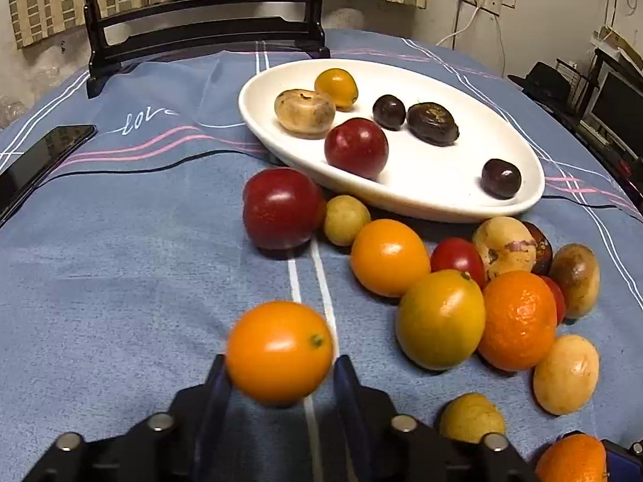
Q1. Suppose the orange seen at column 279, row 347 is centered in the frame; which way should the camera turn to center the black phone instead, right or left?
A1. left

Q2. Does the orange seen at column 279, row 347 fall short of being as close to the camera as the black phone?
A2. no

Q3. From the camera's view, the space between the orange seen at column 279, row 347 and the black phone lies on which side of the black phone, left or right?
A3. right

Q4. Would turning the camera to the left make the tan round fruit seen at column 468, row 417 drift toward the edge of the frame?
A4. yes

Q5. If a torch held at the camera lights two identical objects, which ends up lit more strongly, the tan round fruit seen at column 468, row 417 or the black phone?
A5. the tan round fruit

